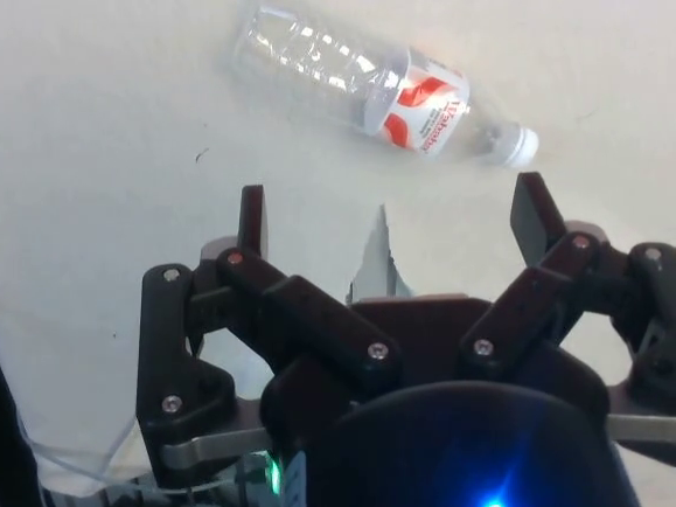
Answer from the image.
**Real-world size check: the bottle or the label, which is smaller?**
the label

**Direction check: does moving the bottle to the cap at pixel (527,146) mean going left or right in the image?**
right

